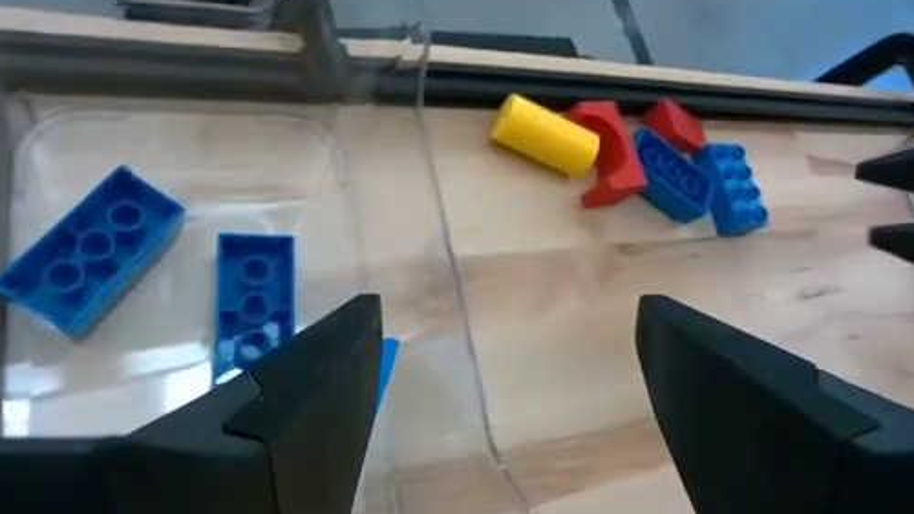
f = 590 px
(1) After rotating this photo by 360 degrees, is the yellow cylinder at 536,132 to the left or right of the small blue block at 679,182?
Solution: Left
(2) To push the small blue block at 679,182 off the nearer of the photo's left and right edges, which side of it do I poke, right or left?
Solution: Left
